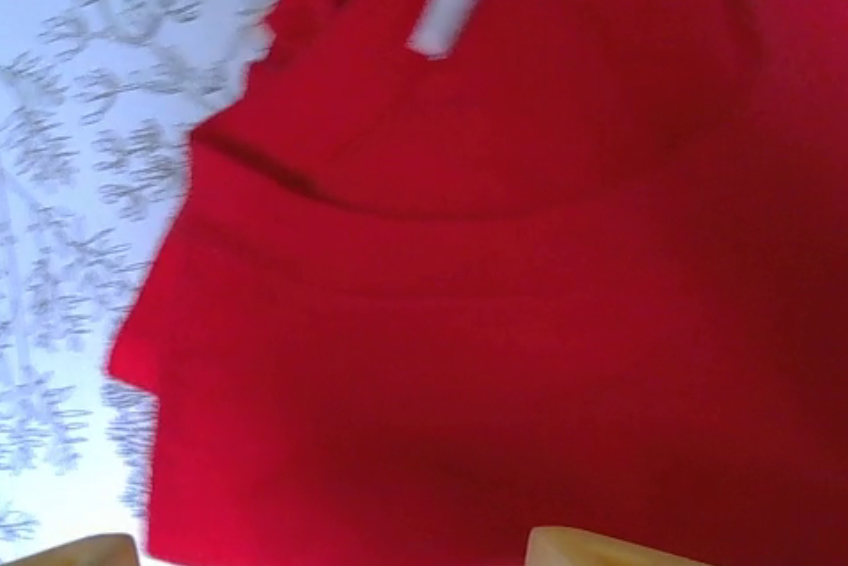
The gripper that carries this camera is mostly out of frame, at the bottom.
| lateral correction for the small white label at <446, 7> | right |
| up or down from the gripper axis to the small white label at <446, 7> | up |
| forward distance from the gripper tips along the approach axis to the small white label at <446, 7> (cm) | 14.2 |
